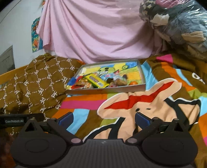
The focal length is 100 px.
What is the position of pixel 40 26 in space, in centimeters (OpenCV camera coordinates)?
(-52.1, -52.0, 52.7)

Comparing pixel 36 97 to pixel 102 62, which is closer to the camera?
pixel 36 97

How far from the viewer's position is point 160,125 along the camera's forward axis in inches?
2.92

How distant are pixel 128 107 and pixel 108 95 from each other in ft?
0.320

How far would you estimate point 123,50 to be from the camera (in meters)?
0.601

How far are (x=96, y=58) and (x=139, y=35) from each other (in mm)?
345

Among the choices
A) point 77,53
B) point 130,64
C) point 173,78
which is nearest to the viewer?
point 173,78

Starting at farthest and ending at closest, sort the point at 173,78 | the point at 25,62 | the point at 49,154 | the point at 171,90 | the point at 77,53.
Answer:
the point at 25,62 → the point at 77,53 → the point at 173,78 → the point at 171,90 → the point at 49,154

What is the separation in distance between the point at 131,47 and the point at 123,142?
655 millimetres

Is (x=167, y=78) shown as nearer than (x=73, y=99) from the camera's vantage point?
Yes

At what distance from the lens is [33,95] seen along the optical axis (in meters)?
0.375

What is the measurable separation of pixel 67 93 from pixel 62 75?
0.329 feet

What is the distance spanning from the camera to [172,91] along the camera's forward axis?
25.4cm

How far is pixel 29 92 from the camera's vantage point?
0.371 meters

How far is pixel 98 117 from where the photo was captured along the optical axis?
1.041 ft

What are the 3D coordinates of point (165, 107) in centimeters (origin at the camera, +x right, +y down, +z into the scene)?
(17.2, 4.8, 22.5)

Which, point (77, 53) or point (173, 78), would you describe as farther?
point (77, 53)

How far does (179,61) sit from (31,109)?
2.381 feet

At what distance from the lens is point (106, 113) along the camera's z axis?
13.08 inches

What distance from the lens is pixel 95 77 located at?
1.400ft

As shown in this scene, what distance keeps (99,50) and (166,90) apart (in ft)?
1.597

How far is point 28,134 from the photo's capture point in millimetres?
49

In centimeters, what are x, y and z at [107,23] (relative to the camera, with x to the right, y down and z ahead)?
(2.4, -46.6, 56.2)
